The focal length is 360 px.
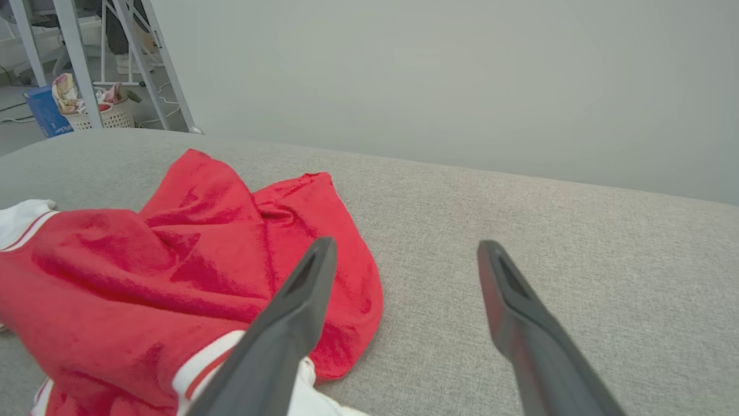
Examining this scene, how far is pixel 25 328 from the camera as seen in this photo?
0.197 m

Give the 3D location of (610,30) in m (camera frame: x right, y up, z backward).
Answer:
(0.306, 0.227, -0.435)

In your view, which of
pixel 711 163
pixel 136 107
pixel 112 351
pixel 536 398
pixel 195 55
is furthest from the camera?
pixel 136 107

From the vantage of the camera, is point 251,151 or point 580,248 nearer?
point 580,248

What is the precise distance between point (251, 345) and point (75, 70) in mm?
1435

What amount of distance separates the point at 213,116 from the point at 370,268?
2.383 ft

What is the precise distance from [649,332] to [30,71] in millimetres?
3335

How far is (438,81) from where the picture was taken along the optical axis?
569 mm

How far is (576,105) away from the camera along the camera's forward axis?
0.498 metres

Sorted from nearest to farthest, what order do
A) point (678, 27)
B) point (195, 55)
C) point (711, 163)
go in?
point (678, 27), point (711, 163), point (195, 55)

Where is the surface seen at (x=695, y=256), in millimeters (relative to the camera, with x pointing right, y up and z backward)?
(262, -39, -266)

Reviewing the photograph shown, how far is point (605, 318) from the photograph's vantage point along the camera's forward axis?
22.1 cm

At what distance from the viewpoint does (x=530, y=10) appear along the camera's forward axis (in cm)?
46.2

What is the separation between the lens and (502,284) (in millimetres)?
87

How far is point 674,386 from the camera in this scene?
0.183 m

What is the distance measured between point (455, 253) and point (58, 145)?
23.84 inches

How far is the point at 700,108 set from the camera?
1.420ft

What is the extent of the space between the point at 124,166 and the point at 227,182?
20.7cm

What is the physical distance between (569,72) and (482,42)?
0.418ft

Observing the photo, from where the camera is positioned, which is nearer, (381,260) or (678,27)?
(381,260)

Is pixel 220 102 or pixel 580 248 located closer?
pixel 580 248

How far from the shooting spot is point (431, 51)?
0.548 metres

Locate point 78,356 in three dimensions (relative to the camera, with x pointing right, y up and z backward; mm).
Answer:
(-142, -73, -178)
